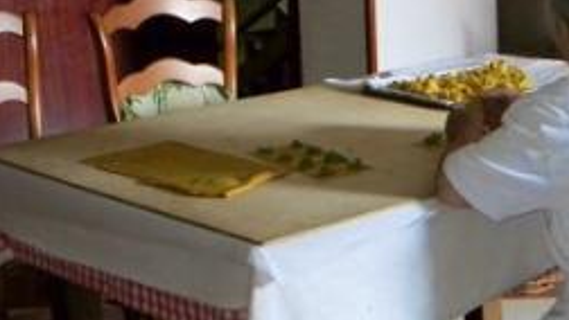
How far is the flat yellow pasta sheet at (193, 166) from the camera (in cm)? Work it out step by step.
Opposite edges: (86, 161), (277, 173)
True span ≈ 31.6 cm
Span in pixels = √((277 - 86)² + (173 - 161)²) = 191 px
Focal length ≈ 1310 px
Distance = focal length × true span / span in pixels = 1310 × 31.6 / 191 = 216.7 cm
